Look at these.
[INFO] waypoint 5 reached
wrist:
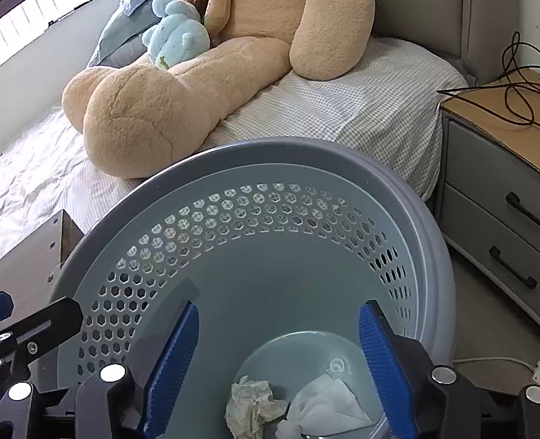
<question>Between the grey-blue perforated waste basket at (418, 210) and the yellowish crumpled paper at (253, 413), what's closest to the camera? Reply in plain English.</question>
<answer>The grey-blue perforated waste basket, I think.</answer>
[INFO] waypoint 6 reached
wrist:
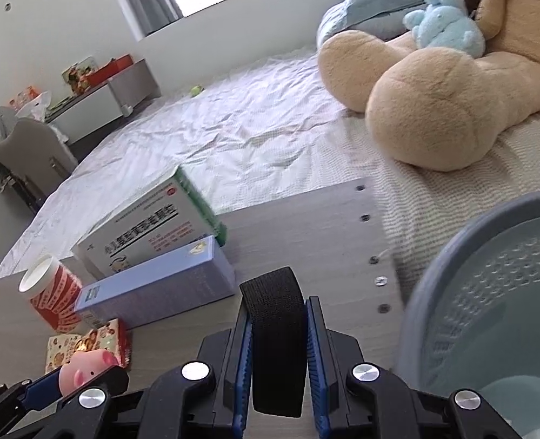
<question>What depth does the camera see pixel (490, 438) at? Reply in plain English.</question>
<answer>Depth: 48 mm.</answer>
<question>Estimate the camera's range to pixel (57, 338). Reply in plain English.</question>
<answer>The camera is 283 mm from pixel (57, 338).</answer>
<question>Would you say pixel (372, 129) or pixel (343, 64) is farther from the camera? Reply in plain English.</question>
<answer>It would be pixel (343, 64).</answer>
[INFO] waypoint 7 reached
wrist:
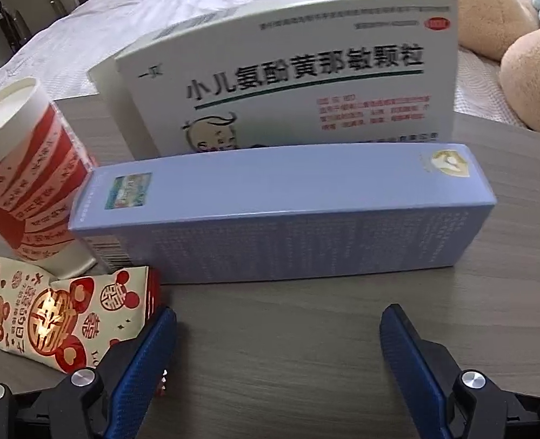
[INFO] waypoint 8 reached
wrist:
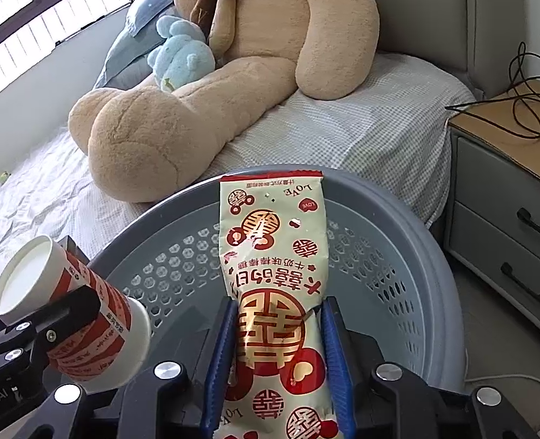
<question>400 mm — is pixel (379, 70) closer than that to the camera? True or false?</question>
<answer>False.</answer>
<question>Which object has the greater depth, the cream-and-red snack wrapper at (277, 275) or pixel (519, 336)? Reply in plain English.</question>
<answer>Pixel (519, 336), I'd say.</answer>
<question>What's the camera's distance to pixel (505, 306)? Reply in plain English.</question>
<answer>Looks like 631 mm.</answer>
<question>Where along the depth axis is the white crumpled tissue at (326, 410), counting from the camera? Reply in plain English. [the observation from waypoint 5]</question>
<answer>The depth is 312 mm.</answer>
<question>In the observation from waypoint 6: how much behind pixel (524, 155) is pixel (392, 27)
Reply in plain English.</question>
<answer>I'd say 406 mm.</answer>
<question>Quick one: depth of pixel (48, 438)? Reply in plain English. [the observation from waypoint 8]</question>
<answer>I'd say 49 mm.</answer>
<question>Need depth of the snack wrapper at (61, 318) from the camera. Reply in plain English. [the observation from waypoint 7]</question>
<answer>About 110 mm from the camera.</answer>
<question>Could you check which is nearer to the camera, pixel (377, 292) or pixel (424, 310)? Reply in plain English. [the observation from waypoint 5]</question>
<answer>Looks like pixel (424, 310).</answer>
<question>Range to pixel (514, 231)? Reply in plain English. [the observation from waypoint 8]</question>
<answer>It's about 483 mm away.</answer>
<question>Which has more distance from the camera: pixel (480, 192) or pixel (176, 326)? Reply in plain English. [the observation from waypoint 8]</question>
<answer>Pixel (480, 192) lies farther out.</answer>
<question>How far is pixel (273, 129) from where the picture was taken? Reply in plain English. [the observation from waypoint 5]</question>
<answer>537 mm from the camera.</answer>
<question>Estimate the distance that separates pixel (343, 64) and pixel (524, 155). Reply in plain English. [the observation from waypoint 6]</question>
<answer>Best guess: 390 mm.</answer>
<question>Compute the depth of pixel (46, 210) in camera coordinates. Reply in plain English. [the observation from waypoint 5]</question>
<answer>Around 586 mm.</answer>
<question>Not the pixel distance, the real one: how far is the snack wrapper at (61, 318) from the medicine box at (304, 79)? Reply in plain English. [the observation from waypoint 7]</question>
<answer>Roughly 130 mm.</answer>
